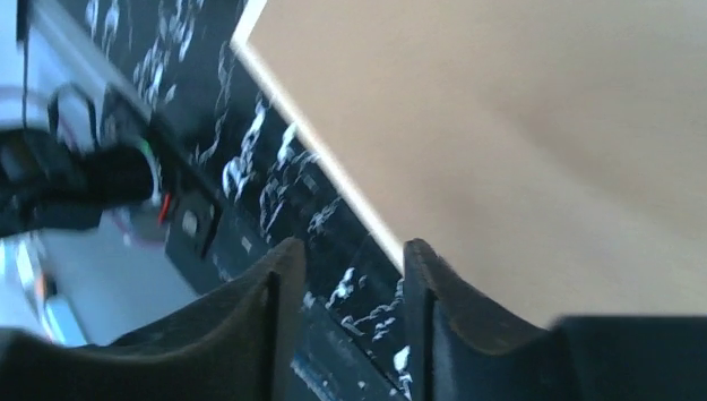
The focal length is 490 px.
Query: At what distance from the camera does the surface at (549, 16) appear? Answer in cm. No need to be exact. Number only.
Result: 21
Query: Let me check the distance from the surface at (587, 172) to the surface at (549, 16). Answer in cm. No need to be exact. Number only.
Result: 7
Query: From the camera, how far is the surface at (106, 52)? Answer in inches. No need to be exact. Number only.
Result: 20
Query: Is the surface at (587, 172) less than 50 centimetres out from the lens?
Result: yes
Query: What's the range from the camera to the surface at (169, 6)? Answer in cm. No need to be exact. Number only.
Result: 41
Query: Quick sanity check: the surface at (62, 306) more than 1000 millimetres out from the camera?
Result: no
